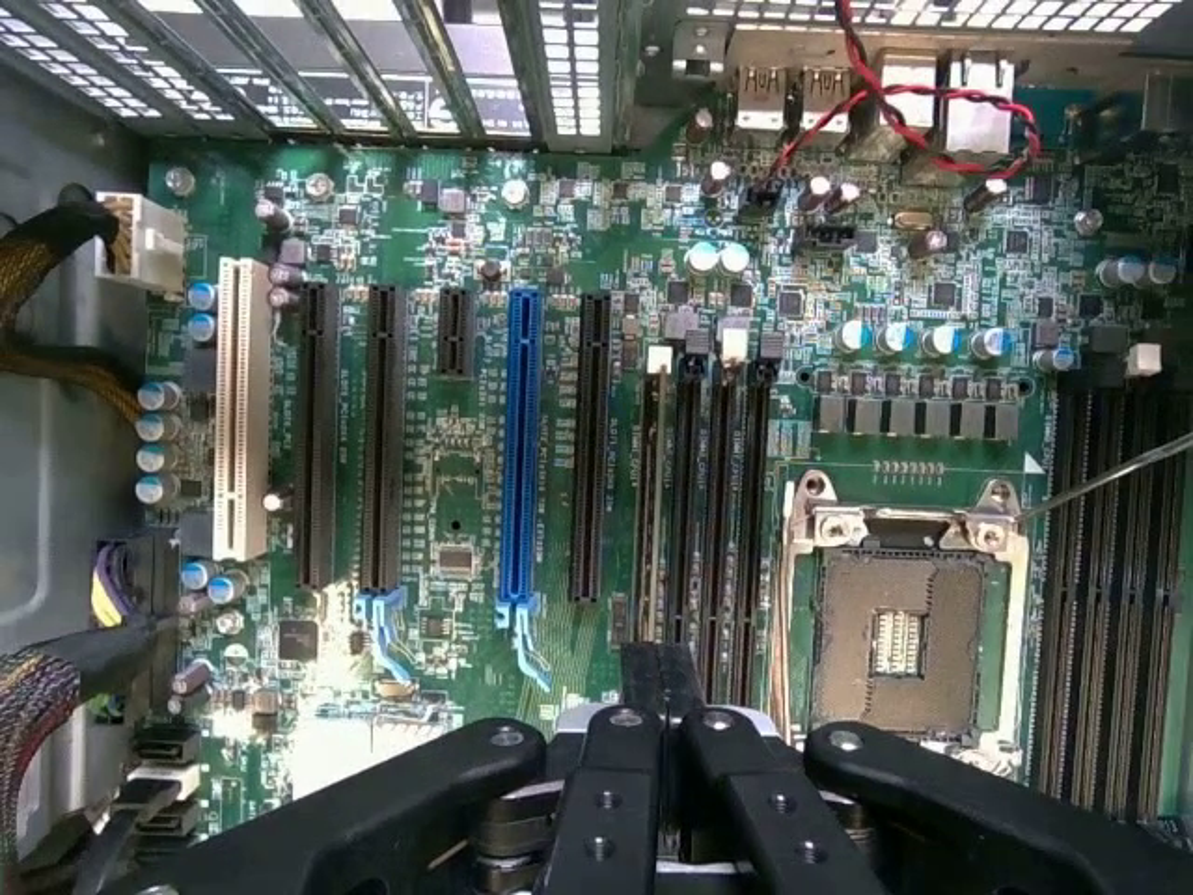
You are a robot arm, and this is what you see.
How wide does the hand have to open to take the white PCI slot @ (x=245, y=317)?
Around 1.4cm, I'd say.
